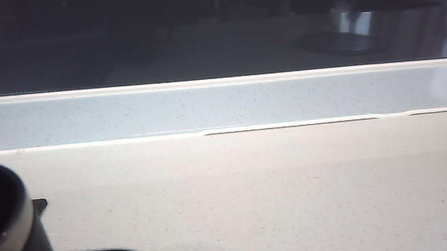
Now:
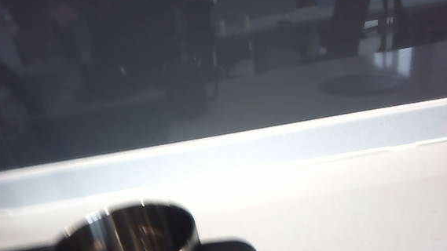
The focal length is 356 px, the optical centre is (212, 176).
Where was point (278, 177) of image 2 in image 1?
[241, 141]
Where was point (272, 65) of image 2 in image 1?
out of view
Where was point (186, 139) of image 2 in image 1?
[126, 83]
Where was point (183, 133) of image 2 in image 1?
[122, 75]
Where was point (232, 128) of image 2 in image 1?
[187, 73]
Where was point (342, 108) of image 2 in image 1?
[324, 60]
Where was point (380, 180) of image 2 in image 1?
[365, 151]
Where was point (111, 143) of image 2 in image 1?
[22, 81]
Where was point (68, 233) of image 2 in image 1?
out of view
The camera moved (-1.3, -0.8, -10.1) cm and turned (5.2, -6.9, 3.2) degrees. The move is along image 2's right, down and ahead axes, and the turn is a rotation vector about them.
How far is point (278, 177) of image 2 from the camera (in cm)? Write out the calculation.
Match in image 1: (241, 141)
Lens distortion: small
Without the rotation = (241, 141) rotated by (-5.2, 6.9, -3.2) degrees = (283, 170)
Parallax in y = 170 - 177 = -7 px, too small to triangulate
Depth ≈ 47.8 cm
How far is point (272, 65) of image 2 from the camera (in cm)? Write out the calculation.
Match in image 1: out of view, so can't triangulate
Depth ≈ 46.4 cm
